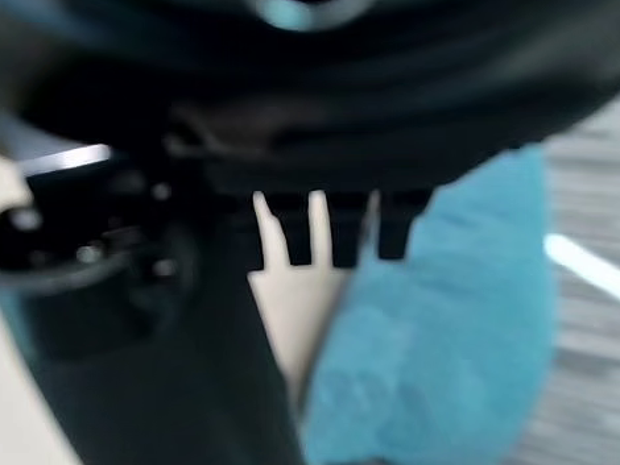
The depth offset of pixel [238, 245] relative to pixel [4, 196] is -38.2 centimeters.
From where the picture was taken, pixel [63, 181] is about 6.8 centimeters away.
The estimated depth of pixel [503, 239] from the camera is 33.6 centimeters.
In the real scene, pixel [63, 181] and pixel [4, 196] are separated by 49.8 centimeters, point to point.
